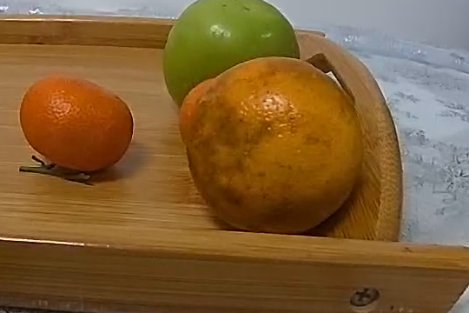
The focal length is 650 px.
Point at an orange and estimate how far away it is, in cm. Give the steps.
Position in the image: (76, 123)
Endpoints: (22, 100), (127, 147)
Size in pixels = √((127 - 22)² + (147 - 100)²) = 115 px
Actual size ≈ 4.1 cm
Distance = focal length × actual size / size in pixels = 650 × 4.1 / 115 = 23.2 cm
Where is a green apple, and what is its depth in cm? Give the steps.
Position in the image: (227, 29)
Endpoints: (162, 62), (282, 14)
Size in pixels = √((282 - 162)² + (62 - 14)²) = 129 px
Actual size ≈ 5.4 cm
Distance = focal length × actual size / size in pixels = 650 × 5.4 / 129 = 27.2 cm
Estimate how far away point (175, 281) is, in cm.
16.7
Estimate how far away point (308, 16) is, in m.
0.681
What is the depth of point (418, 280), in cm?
16.2
